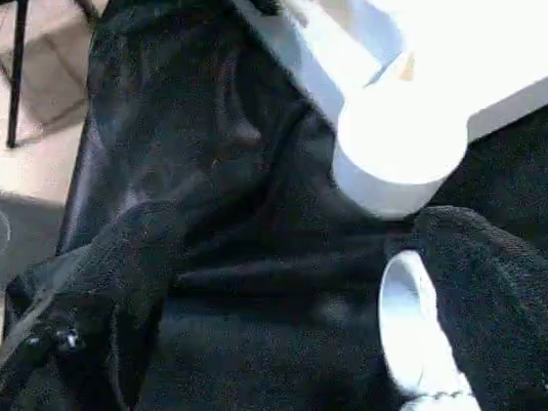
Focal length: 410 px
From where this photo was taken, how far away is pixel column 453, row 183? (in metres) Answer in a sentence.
Pixel column 453, row 183 lies at roughly 0.212 metres from the camera.
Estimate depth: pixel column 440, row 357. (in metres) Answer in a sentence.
Pixel column 440, row 357 has a depth from the camera of 0.141 metres.
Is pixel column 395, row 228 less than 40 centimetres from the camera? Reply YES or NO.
YES
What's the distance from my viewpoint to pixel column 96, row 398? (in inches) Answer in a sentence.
The estimated depth of pixel column 96, row 398 from the camera is 2.6 inches.
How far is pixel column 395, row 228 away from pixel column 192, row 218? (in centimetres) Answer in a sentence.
The distance of pixel column 395, row 228 from pixel column 192, row 218 is about 10.0 centimetres.
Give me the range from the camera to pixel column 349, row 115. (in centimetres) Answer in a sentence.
The distance from the camera to pixel column 349, row 115 is 19.3 centimetres.
